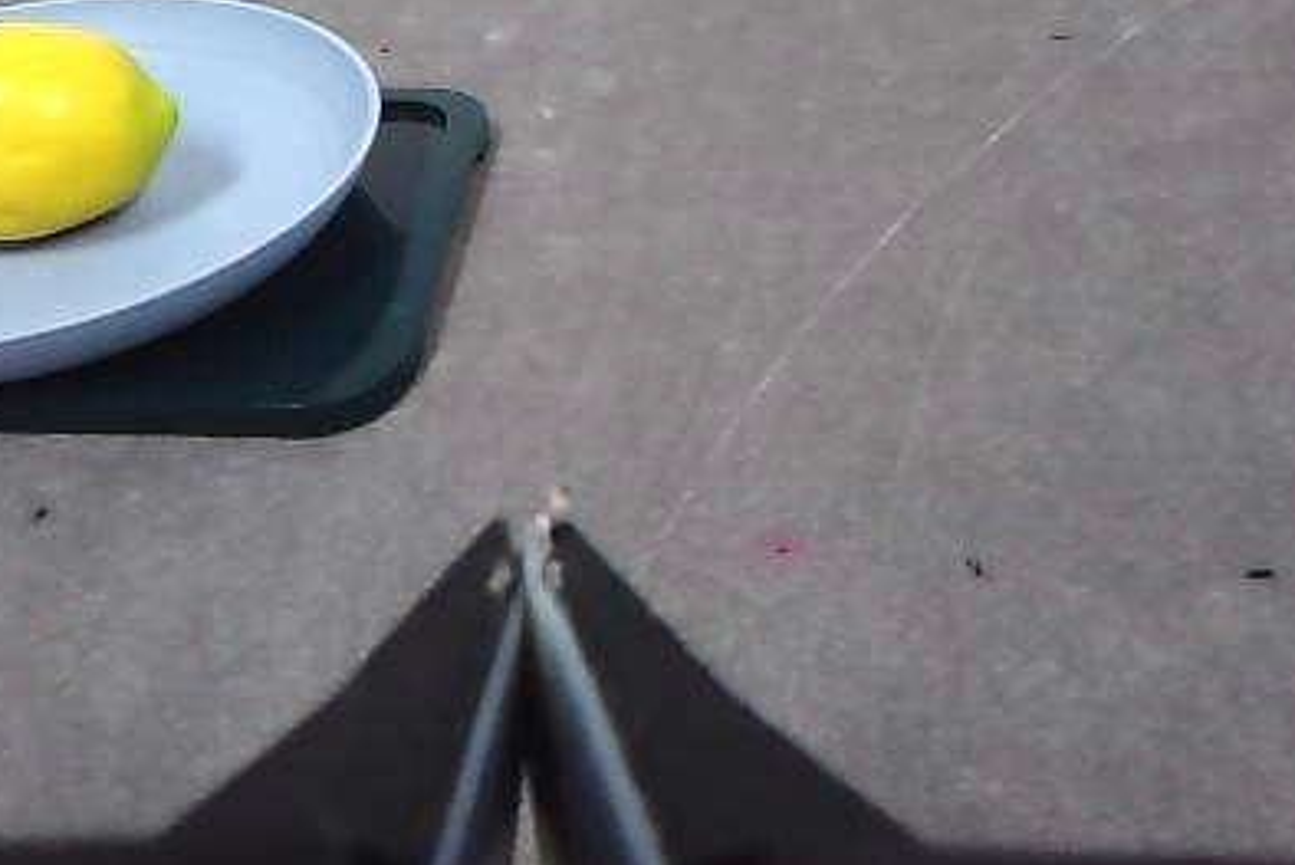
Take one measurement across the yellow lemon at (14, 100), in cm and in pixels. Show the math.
Actual span ~ 5.8 cm
Endpoints: (14, 21), (14, 241)
Apparent span = 241 - 21 = 220 px
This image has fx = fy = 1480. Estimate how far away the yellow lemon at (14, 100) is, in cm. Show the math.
Distance = focal length * actual span / apparent span = 1480 * 5.8 / 220 = 39.0 cm
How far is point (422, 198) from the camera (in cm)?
41.7
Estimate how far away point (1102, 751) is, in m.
0.256
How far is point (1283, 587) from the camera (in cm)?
28.4
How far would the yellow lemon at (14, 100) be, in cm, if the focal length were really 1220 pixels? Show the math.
Distance = focal length * actual span / apparent span = 1220 * 5.8 / 220 = 32.2 cm
